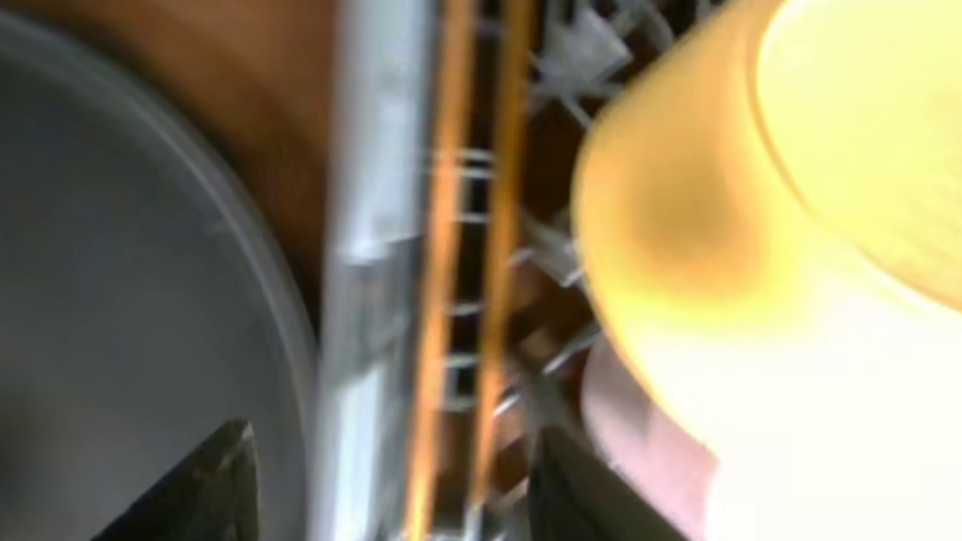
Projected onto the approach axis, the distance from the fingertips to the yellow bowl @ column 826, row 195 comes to 0.03 metres.
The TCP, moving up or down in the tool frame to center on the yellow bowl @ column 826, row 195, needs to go 0.03 metres up.
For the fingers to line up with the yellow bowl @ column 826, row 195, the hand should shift 0.07 metres right.
